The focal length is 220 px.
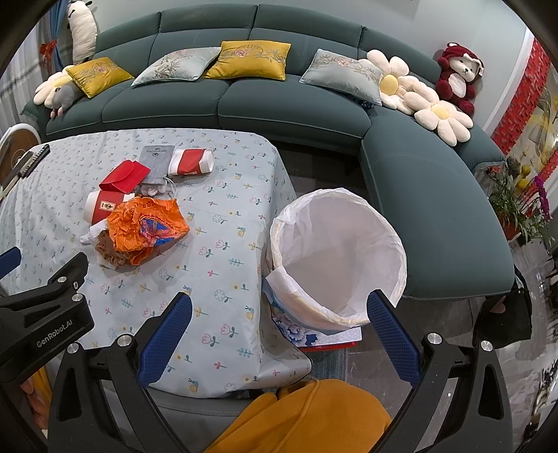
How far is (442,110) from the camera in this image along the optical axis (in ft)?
3.073

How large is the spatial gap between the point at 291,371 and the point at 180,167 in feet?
1.410

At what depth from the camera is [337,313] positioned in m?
0.483

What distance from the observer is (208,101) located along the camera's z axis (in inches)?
31.46

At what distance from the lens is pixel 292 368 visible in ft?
1.037

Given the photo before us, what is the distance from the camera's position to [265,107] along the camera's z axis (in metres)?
0.818

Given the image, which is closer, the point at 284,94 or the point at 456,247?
the point at 456,247

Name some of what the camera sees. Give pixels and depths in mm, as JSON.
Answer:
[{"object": "white-lined bin", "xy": [337, 258], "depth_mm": 516}, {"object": "flattened red-and-white cup", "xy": [191, 161], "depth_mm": 396}, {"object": "red envelope", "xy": [126, 176], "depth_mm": 308}, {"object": "crumpled orange plastic bag", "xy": [145, 228], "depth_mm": 269}, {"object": "tipped red-and-white paper cup", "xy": [105, 207], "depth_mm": 261}]

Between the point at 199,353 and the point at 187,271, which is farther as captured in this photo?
the point at 187,271

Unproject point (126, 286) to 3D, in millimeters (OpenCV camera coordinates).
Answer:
(-242, 82, 270)

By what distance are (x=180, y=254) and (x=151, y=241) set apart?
0.196ft

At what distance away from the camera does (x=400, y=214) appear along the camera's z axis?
0.578 meters

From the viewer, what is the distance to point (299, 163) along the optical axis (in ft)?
3.853

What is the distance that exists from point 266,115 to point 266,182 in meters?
0.576

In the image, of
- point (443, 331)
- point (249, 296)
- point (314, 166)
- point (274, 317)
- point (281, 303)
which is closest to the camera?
point (249, 296)

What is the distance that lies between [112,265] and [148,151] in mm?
244

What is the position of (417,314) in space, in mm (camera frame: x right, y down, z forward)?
(623, 364, 789)

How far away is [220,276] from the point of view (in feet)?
1.024
